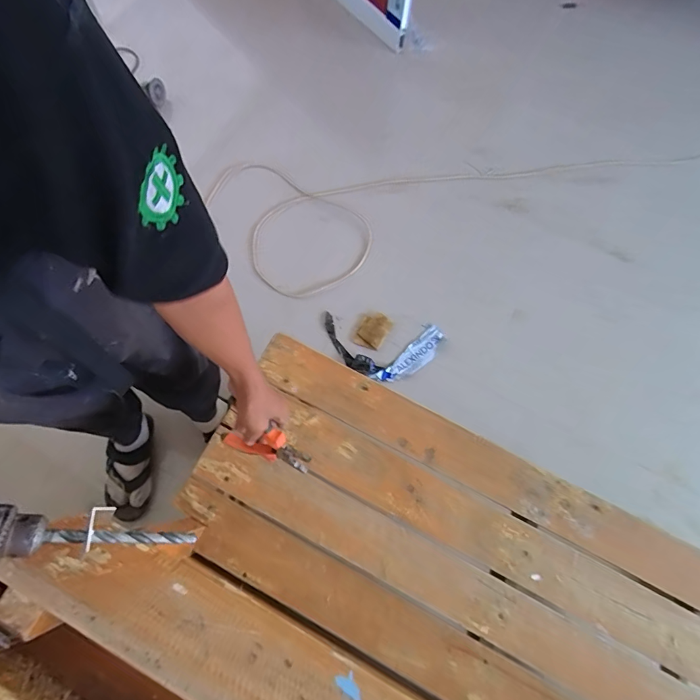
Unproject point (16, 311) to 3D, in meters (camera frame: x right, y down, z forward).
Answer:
(-0.354, -0.041, 0.443)

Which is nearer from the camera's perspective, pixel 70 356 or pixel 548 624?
pixel 70 356

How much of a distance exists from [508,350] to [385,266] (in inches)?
19.91

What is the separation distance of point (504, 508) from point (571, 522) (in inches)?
4.50

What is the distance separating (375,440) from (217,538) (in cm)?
30.4

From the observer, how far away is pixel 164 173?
27.6cm

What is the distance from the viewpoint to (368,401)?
2.469ft

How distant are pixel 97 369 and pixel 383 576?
532 mm

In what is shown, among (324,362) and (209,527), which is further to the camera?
(324,362)

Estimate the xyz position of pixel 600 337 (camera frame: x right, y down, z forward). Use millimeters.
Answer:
(780, -38, 1298)

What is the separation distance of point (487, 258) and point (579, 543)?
36.43 inches

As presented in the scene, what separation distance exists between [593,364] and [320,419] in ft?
3.224

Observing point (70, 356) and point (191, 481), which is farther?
point (191, 481)

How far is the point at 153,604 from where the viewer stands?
353 millimetres

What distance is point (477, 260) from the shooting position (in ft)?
4.572

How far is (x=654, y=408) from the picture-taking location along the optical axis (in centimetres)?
122.4

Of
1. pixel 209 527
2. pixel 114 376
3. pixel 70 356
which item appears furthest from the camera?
pixel 209 527

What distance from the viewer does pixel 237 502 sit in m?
0.694

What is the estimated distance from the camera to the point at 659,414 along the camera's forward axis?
121.0cm

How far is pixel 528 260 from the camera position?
52.95 inches

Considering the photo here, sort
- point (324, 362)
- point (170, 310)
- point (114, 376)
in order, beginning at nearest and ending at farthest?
point (170, 310)
point (114, 376)
point (324, 362)

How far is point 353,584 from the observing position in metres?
0.668

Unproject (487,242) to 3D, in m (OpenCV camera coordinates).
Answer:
(0.453, -0.353, 1.371)
